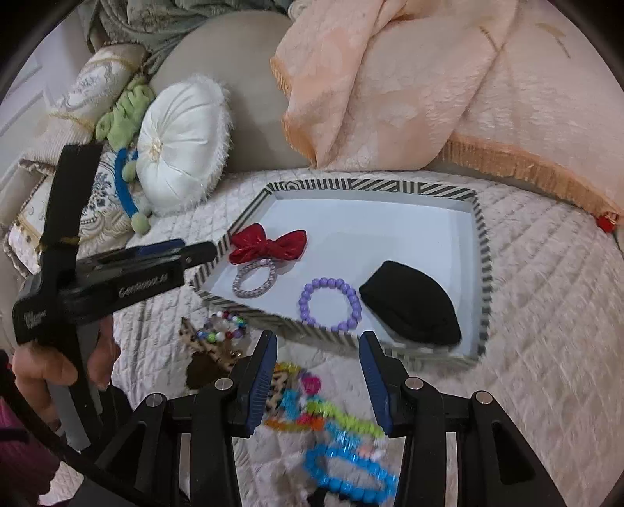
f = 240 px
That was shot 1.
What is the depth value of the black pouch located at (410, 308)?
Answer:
0.185 m
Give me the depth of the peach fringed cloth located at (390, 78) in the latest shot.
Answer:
0.273 m
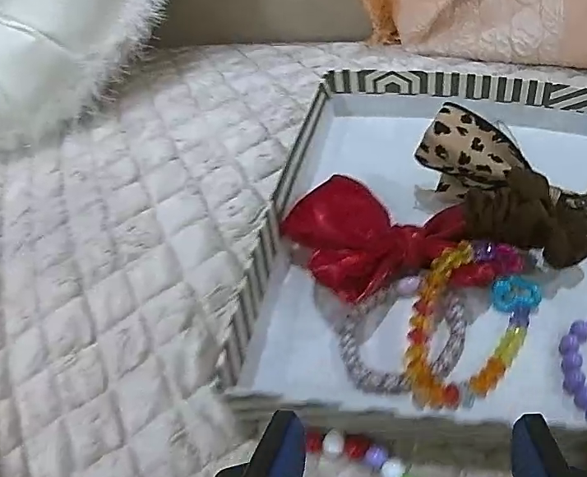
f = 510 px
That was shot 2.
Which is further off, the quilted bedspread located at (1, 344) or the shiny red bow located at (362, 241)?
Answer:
the quilted bedspread
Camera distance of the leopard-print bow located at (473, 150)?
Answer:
0.242 m
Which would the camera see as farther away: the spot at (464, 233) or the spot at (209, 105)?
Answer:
the spot at (209, 105)
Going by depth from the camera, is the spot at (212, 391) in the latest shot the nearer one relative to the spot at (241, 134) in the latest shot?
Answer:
yes
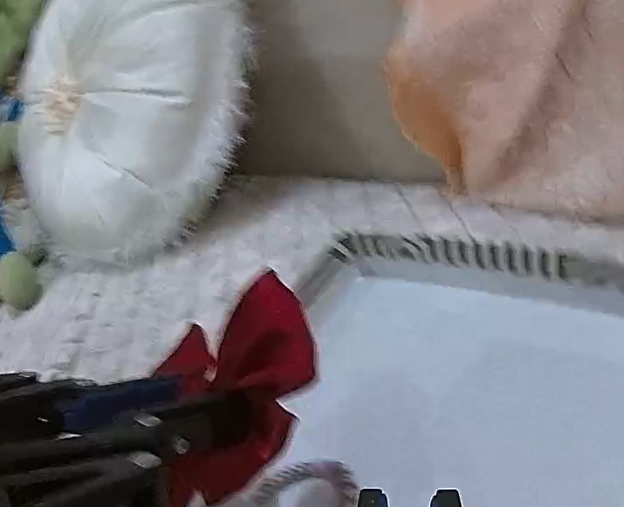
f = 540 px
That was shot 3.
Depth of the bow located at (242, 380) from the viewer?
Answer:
0.180 m
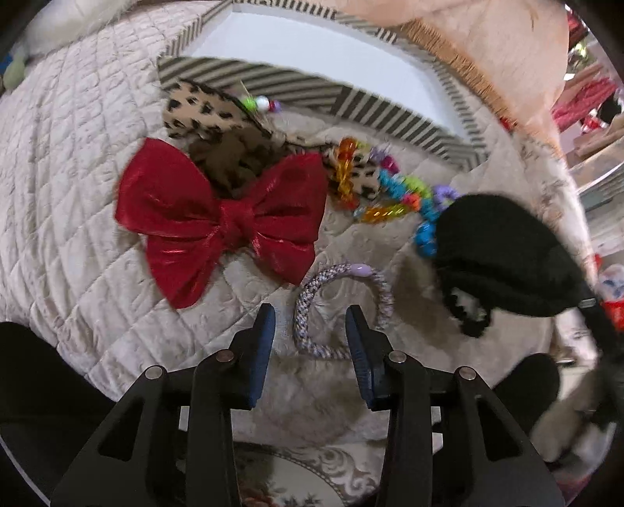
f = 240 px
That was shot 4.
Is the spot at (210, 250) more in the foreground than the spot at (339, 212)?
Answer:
yes
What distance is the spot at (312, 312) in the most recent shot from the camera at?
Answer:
0.130 m
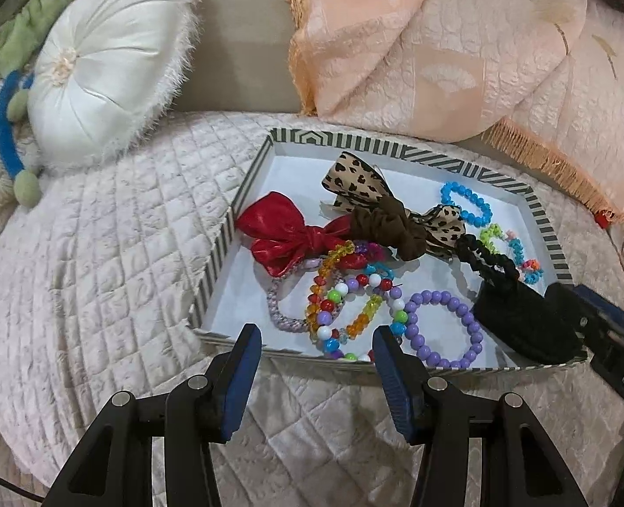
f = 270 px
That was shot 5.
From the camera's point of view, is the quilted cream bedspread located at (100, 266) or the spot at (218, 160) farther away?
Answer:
the spot at (218, 160)
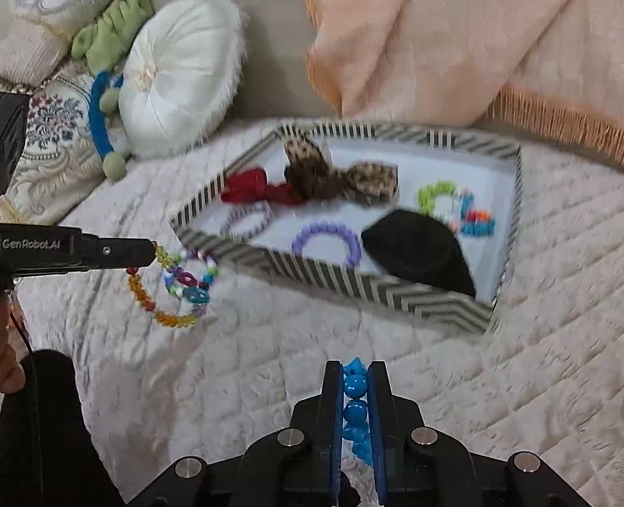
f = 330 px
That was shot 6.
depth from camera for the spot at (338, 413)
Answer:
0.088 m
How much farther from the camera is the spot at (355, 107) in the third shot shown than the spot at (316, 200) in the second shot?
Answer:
0.259 m
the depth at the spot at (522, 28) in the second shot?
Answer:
0.360 m
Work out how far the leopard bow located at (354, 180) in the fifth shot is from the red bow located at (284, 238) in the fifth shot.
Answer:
0.074 m
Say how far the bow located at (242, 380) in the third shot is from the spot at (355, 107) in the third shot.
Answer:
0.389 m
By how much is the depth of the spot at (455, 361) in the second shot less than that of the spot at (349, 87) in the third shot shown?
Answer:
0.297 m
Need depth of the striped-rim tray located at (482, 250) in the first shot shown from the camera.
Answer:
0.208 m
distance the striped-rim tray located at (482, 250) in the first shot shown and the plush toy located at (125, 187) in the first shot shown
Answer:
0.869 m
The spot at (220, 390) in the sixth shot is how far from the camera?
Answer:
0.219 m
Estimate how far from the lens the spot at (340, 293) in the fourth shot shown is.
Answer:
0.137 m
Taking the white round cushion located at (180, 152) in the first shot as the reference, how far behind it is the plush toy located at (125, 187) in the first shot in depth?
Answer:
0.106 m
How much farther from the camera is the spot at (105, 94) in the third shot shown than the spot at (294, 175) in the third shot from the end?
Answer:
0.376 m
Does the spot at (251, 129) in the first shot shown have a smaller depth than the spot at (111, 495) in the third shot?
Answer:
no
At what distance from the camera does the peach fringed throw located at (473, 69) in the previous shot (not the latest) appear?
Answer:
0.249 m
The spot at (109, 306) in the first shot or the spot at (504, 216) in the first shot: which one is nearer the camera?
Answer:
the spot at (109, 306) in the first shot
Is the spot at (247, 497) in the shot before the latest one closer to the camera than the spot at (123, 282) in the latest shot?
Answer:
yes
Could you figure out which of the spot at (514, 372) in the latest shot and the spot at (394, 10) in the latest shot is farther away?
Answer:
the spot at (394, 10) in the latest shot
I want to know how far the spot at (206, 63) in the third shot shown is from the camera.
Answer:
0.462 m
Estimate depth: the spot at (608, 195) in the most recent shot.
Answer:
0.263 m
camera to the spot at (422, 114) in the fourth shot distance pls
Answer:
0.227 m
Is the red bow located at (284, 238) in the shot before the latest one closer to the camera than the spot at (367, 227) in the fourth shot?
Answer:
no
